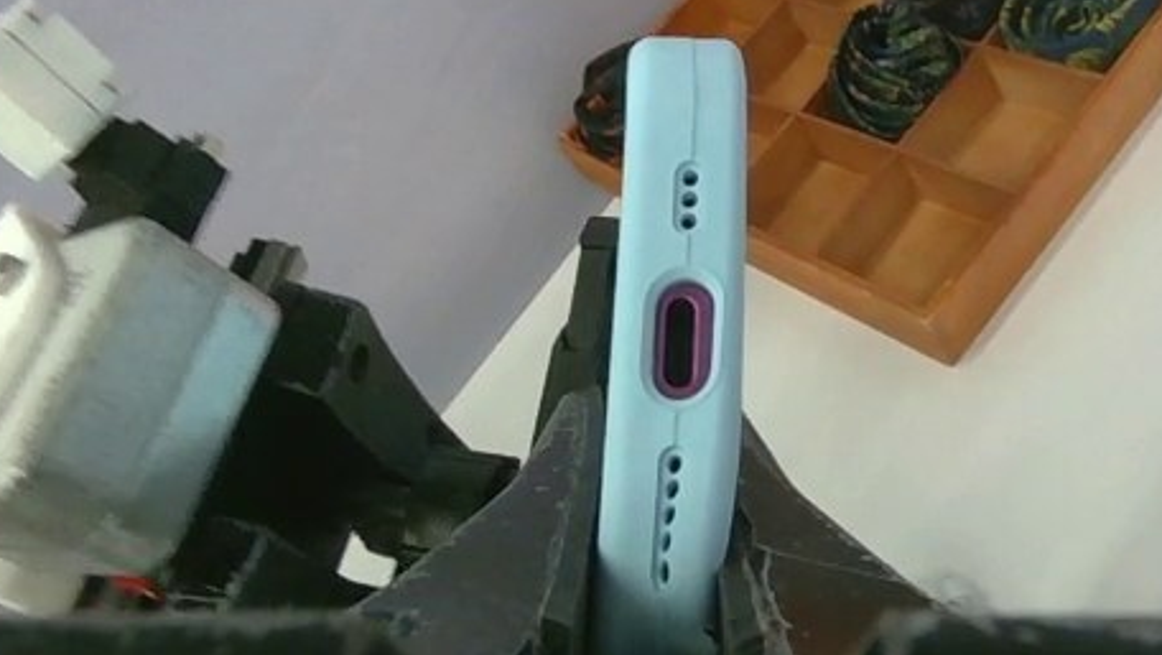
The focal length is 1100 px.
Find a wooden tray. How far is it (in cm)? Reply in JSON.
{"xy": [921, 166], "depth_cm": 63.6}
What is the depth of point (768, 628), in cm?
7.3
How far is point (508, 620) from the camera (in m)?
0.076
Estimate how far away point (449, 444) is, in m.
0.239
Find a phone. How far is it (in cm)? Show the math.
Pixel: (681, 345)
Endpoints: (606, 400), (739, 409)
Size in pixels = √((739 - 606)² + (409 - 400)²) = 133 px
Real size ≈ 1.2 cm
Depth = focal length · real size / size in pixels = 1100 · 1.2 / 133 = 9.9 cm
